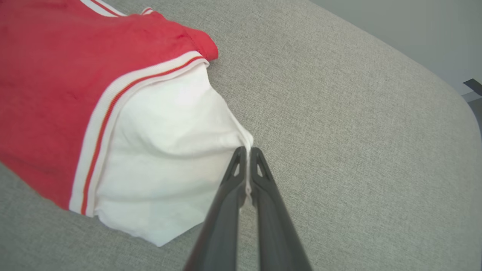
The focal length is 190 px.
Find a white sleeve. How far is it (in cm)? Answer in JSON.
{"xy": [161, 150], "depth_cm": 11.9}
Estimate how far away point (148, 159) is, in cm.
12.6
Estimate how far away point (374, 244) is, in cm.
17.0
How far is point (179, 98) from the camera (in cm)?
13.3
